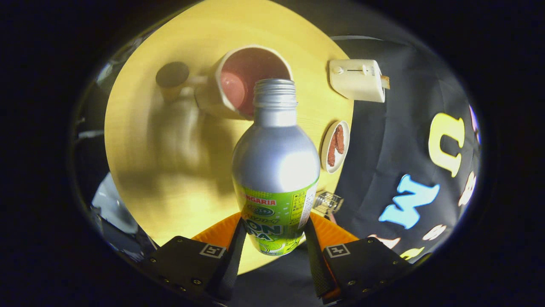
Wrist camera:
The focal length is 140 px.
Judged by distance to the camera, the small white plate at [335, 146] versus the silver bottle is farther.
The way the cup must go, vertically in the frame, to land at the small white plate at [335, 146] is down.
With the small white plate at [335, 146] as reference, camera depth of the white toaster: closer.
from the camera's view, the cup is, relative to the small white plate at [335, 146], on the left.
